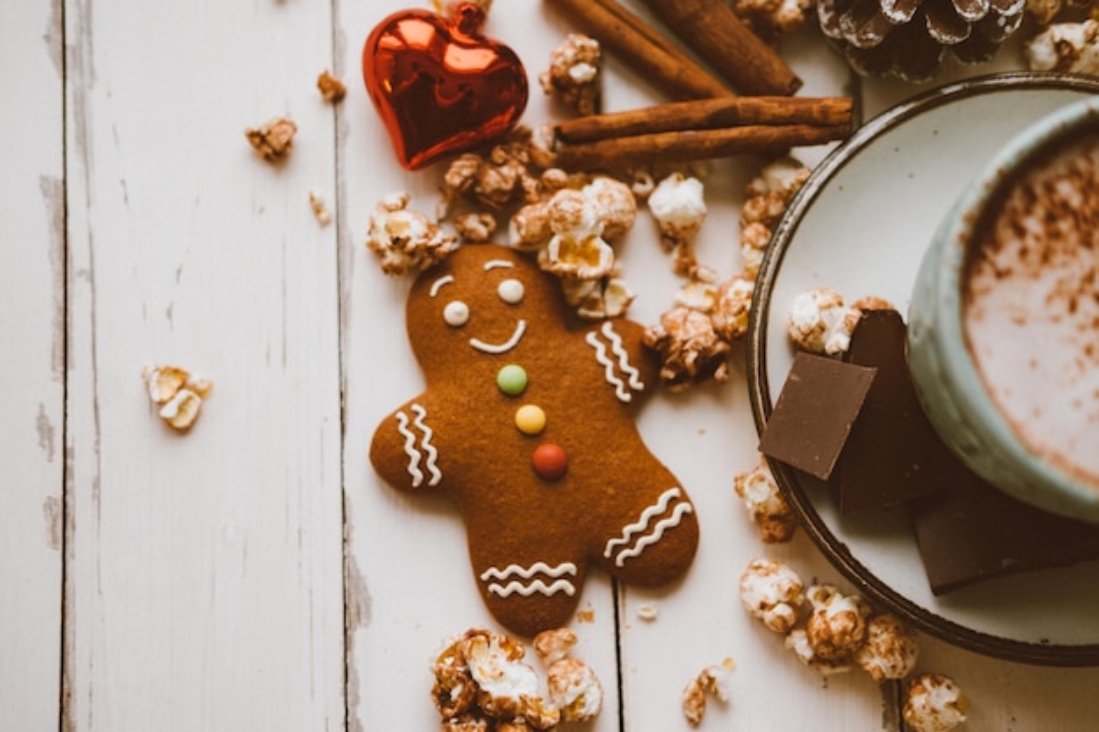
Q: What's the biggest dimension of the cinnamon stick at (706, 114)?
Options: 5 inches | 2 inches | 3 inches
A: 3 inches
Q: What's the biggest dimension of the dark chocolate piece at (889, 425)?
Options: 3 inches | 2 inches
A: 2 inches
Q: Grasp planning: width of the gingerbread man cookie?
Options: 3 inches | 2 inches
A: 3 inches
